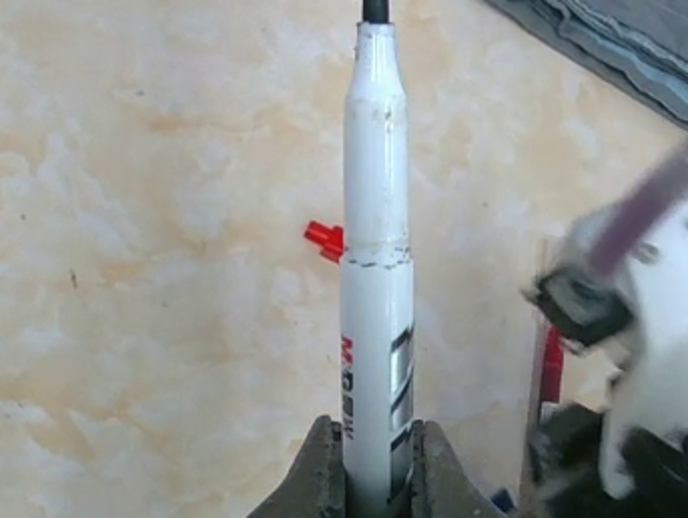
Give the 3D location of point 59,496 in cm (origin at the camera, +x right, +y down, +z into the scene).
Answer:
(-11.3, 9.5, 30.8)

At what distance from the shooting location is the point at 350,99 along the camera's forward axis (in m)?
0.099

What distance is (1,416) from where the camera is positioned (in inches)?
12.32

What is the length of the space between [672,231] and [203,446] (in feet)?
0.682

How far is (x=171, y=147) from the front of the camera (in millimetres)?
363

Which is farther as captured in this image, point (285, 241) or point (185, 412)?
point (285, 241)

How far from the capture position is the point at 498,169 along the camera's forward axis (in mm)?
396

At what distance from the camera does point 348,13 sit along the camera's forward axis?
0.405 meters

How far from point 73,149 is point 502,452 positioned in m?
0.234

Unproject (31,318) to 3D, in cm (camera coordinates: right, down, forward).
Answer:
(-12.9, 2.5, 32.7)

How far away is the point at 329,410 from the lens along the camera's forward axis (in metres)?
0.341

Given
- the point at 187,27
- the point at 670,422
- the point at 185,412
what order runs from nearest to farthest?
the point at 670,422, the point at 185,412, the point at 187,27

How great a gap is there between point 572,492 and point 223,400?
16.7cm

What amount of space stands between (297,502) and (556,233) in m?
0.316

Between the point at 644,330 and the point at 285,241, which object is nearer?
the point at 644,330

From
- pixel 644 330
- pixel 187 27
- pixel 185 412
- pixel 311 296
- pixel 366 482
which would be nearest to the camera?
pixel 366 482

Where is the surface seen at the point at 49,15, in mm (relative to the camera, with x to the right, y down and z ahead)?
(-133, -109, 371)

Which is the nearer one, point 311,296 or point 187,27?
point 311,296

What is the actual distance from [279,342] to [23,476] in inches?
4.59

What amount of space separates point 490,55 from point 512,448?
0.664 ft

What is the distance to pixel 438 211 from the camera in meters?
0.381

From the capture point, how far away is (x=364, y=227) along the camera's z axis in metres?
0.101

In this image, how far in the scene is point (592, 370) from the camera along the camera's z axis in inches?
14.66
